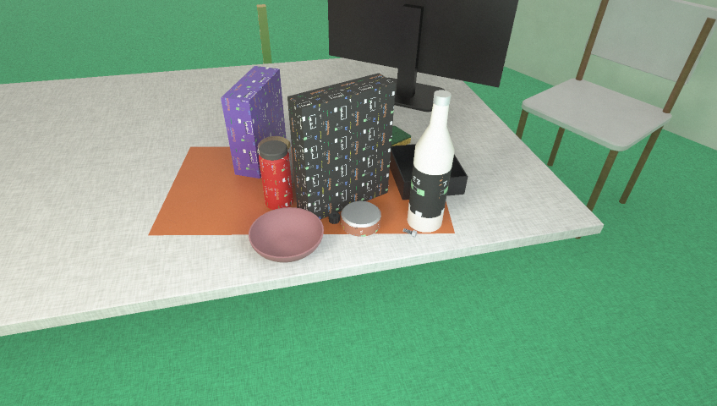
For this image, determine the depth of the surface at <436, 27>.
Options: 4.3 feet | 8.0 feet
4.3 feet
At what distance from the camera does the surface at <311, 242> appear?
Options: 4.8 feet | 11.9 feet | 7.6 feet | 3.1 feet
3.1 feet
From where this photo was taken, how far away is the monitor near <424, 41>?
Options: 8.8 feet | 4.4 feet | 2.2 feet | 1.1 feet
4.4 feet
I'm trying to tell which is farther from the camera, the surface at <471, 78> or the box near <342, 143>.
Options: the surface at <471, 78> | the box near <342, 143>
the surface at <471, 78>
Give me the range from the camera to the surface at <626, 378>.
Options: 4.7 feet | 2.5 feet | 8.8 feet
4.7 feet
